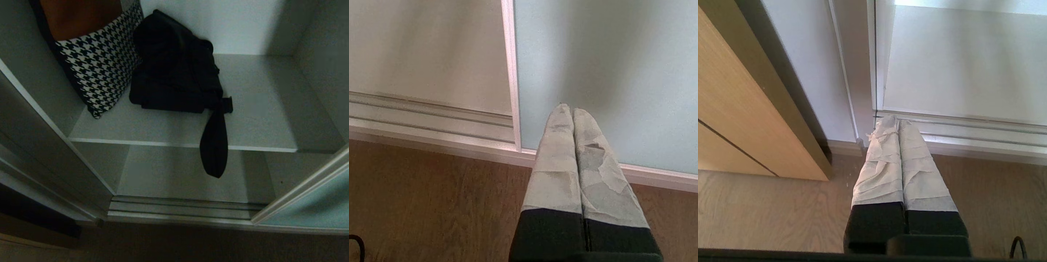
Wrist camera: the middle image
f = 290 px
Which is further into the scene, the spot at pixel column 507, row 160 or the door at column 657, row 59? The spot at pixel column 507, row 160 sits farther back.
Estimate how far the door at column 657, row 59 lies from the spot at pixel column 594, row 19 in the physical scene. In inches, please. Around 3.8 in.
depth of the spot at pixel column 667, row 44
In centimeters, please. Somewhere near 30.6 cm.
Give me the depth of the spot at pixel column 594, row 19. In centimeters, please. 29.8 cm or so.
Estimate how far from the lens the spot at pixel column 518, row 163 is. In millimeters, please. Depth: 738 mm.
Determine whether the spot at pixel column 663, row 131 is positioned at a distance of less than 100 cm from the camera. yes
